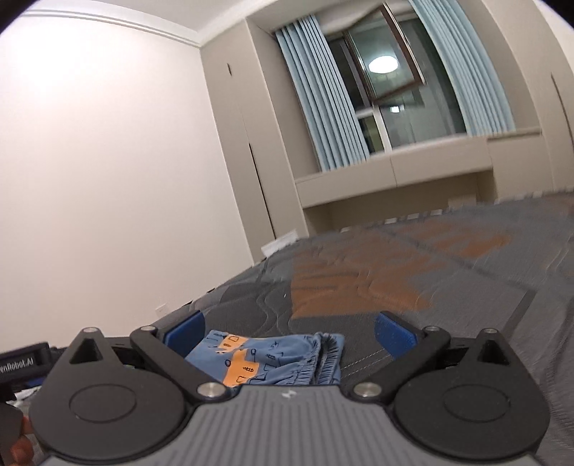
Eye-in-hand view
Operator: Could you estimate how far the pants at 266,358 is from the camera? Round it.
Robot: The range from the camera to the pants at 266,358 is 0.3 m.
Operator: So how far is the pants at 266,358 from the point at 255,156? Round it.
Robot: The segment joining the pants at 266,358 and the point at 255,156 has a length of 1.8 m.
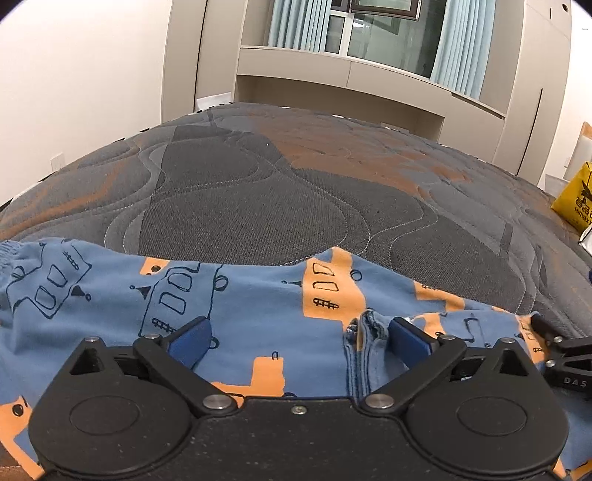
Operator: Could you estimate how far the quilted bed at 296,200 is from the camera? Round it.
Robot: The range from the camera to the quilted bed at 296,200 is 0.3 m.
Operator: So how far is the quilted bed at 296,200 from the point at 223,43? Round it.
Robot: The segment joining the quilted bed at 296,200 and the point at 223,43 has a length of 1.6 m.
